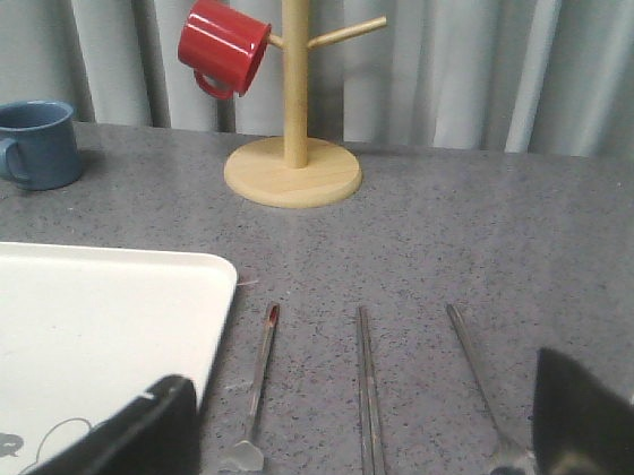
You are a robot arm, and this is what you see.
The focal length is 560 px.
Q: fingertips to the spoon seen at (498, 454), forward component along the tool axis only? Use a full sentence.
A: The forward offset of the spoon seen at (498, 454) from the gripper's fingertips along the tool axis is 18.2 cm.
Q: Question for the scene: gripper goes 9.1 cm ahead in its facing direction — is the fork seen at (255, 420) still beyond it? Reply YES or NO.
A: YES
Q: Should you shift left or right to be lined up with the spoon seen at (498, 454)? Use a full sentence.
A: Horizontally, the spoon seen at (498, 454) is offset from the gripper to the right.
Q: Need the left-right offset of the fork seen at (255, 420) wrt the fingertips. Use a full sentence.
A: Measured left/right from the fingertips, the fork seen at (255, 420) sits 7.0 cm left.
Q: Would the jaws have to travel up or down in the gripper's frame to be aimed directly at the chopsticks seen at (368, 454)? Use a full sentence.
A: To aim directly at the chopsticks seen at (368, 454), the end effector must shift, in its own frame, down.
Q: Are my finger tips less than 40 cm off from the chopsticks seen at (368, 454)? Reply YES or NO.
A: YES
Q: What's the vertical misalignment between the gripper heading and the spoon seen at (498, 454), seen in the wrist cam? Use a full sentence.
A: In the gripper frame, the vertical correction needed to align with the spoon seen at (498, 454) is 16.2 cm down.
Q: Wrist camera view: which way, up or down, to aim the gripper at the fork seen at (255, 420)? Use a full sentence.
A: In the gripper's camera frame, the direction toward the fork seen at (255, 420) is down.
